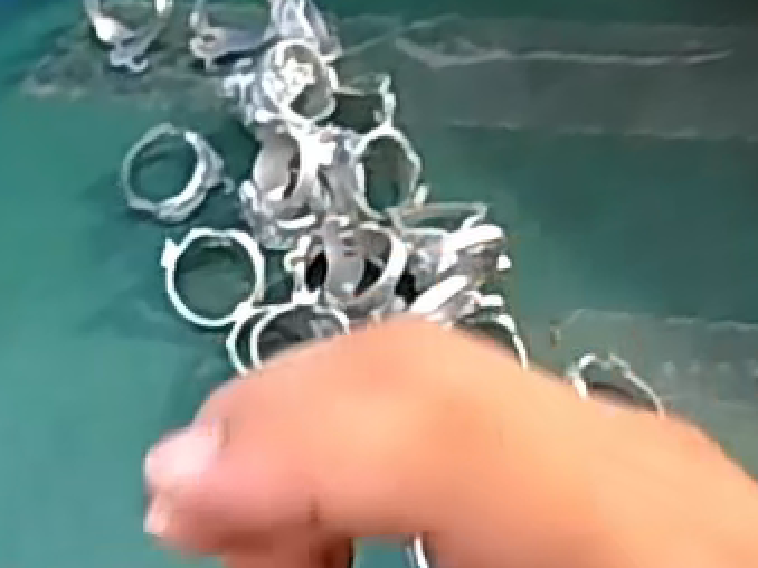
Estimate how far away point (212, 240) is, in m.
0.351
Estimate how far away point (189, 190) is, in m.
0.368
